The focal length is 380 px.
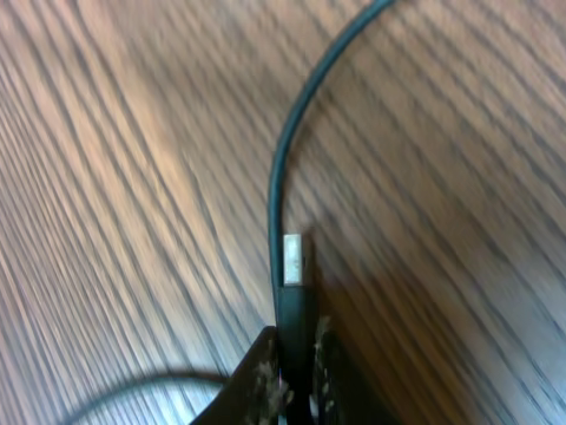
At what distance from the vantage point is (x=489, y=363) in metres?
0.089

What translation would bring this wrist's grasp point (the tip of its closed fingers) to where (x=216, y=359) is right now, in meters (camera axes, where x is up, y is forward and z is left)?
(-0.008, 0.016, 0.024)

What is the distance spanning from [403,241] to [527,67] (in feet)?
0.176

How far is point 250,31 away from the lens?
0.388 feet

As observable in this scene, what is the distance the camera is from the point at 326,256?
0.339 ft

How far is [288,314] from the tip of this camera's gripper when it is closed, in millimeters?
11

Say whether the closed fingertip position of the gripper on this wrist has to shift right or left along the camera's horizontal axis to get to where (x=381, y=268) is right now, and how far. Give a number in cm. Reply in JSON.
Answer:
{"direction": "right", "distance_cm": 2.1}

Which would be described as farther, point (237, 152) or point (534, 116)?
point (237, 152)

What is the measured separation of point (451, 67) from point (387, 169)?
32 mm

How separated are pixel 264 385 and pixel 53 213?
109 mm

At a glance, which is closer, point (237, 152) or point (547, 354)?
point (547, 354)

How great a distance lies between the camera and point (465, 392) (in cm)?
8.9

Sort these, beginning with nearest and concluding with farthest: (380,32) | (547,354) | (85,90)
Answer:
1. (547,354)
2. (380,32)
3. (85,90)

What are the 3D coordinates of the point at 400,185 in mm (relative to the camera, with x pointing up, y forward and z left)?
(7, 99, -31)

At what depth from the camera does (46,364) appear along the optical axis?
13.2cm

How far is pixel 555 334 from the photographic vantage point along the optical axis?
8.5cm

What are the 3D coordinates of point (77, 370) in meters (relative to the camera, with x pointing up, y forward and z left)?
(-0.051, 0.128, 0.067)

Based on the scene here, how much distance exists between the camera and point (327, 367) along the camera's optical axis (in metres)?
0.072

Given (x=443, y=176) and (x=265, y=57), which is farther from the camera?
(x=265, y=57)

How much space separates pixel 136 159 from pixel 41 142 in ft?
0.139

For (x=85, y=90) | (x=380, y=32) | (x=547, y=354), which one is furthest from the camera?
(x=85, y=90)

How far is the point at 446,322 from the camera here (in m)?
0.092

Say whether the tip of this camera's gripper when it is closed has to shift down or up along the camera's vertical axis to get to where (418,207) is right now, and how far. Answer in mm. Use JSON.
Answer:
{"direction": "up", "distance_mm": 35}

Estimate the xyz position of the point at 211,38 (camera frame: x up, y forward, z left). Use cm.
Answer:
(5.5, 12.3, 2.2)

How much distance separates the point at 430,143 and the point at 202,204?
6.8 centimetres

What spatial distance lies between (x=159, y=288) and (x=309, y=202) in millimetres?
54

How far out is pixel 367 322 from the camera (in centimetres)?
9.8
